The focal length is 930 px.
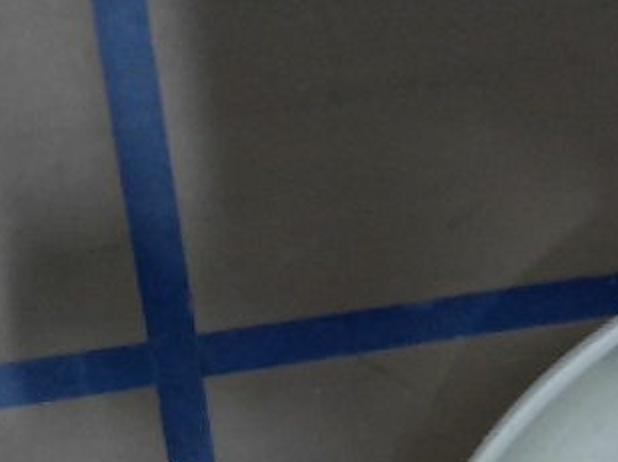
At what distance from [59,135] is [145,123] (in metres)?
0.017

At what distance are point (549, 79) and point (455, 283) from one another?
4.6cm

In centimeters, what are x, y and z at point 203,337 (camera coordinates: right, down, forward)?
(-2.2, 2.2, 19.4)

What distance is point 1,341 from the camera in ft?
0.629

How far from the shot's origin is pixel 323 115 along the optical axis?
0.185 metres

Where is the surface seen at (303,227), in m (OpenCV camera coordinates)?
(-0.001, -0.001, 0.190)

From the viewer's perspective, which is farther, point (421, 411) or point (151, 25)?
point (421, 411)

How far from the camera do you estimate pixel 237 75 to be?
0.180 metres

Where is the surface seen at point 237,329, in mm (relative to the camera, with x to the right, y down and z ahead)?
(-15, 21, 194)

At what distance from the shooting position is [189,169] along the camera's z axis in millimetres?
184

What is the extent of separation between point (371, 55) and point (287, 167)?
27mm

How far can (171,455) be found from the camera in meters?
0.201

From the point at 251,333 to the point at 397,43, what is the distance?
0.217 ft

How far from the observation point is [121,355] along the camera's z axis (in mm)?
195

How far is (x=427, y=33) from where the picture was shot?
184 mm

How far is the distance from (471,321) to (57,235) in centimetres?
8.9

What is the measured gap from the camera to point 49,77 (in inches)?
7.18

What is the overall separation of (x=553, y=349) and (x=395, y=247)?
0.045 m

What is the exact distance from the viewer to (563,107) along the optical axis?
19.1 cm
